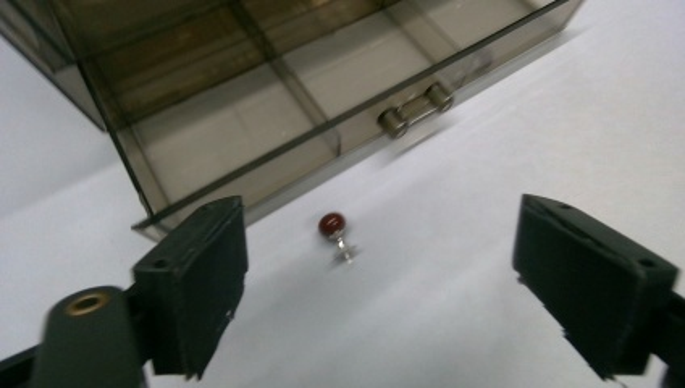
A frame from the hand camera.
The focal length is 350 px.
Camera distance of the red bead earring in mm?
Approximately 136 millimeters.

